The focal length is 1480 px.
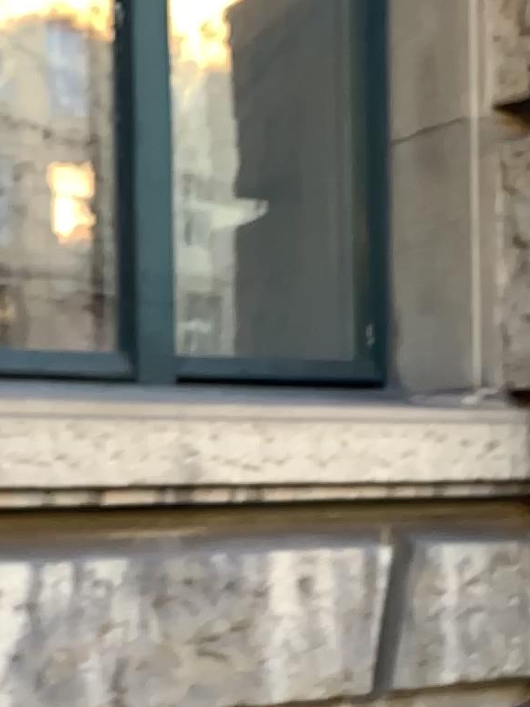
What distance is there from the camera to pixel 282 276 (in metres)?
3.65

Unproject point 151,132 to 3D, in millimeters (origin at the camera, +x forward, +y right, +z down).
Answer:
(2564, -195, -377)

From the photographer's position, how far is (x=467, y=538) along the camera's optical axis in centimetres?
245

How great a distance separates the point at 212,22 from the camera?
376 centimetres

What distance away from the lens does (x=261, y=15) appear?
369 cm

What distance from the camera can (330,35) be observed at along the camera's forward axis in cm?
358

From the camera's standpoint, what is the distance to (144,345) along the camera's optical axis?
256 cm

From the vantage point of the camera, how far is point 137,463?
7.04 feet

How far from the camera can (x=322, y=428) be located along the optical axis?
230cm

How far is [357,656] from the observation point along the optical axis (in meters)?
2.37
